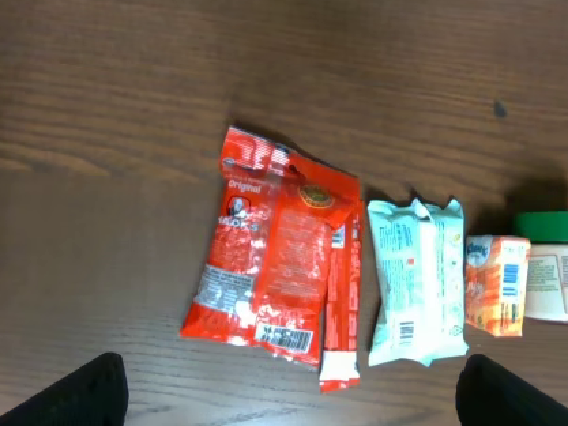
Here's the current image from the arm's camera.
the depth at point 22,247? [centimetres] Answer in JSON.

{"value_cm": 34.5}

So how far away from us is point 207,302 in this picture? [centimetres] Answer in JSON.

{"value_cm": 32.9}

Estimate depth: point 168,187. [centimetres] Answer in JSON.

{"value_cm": 35.7}

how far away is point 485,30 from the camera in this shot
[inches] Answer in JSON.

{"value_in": 15.3}

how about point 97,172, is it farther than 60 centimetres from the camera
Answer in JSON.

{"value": false}

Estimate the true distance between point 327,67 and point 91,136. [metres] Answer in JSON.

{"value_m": 0.200}

